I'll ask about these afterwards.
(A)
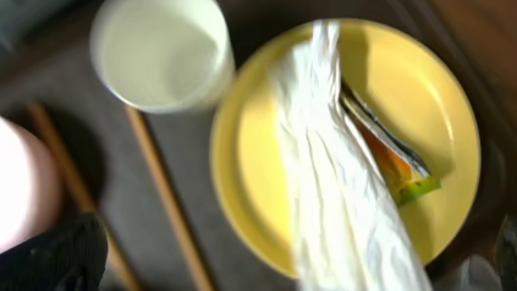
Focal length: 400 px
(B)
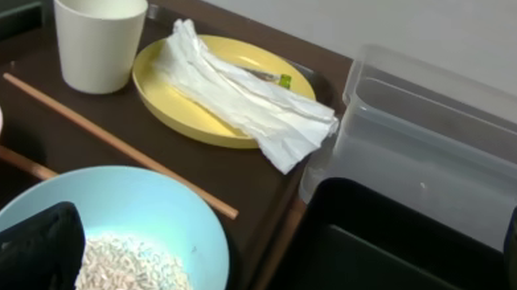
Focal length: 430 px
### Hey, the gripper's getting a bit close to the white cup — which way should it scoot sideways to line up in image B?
left

